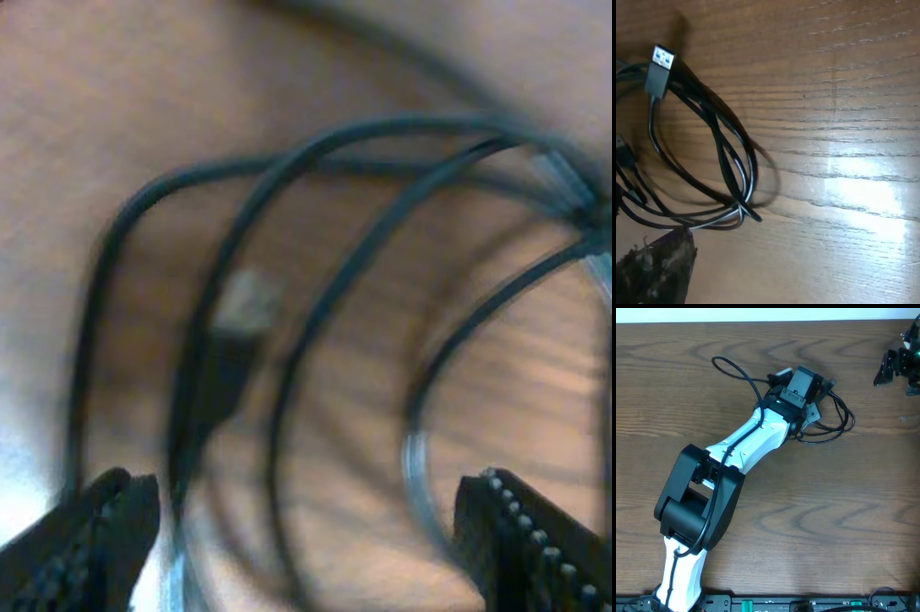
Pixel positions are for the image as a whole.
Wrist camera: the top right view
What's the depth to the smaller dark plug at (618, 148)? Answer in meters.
0.27 meters
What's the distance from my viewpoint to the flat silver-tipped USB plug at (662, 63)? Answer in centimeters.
18 centimeters
